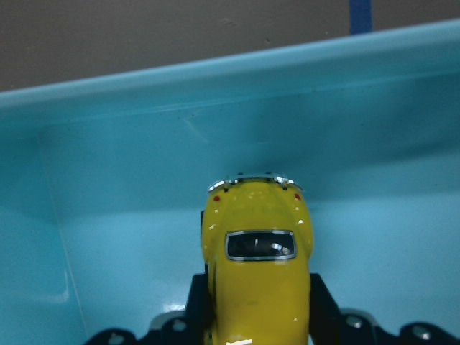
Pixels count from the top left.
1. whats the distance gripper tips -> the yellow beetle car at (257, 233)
around 4.3 centimeters
